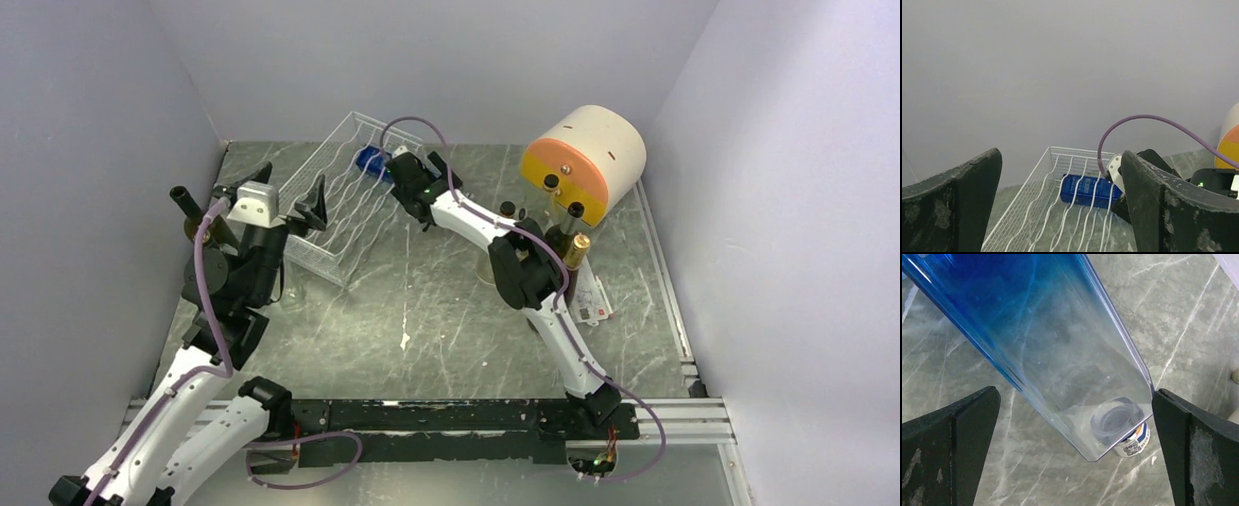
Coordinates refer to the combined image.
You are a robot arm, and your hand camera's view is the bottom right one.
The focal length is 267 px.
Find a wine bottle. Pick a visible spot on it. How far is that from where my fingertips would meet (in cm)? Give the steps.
Where the fingertips would meet: at (1075, 394), depth ~ 14.9 cm
Wine bottle: at (1023, 319), depth ~ 11.0 cm
Ahead = object depth - fingertip depth = 11.0 - 14.9 = -3.9 cm
Right of the fingertips ~ -2.0 cm
Down from the fingertips ~ -3.6 cm
Total distance = sqrt(ahead**2 + right**2 + down**2) = sqrt((-3.9)**2 + (-2.0)**2 + (-3.6)**2) = 5.7 cm
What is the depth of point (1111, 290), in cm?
22.7
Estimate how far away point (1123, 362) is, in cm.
13.7
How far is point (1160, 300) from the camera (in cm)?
26.9
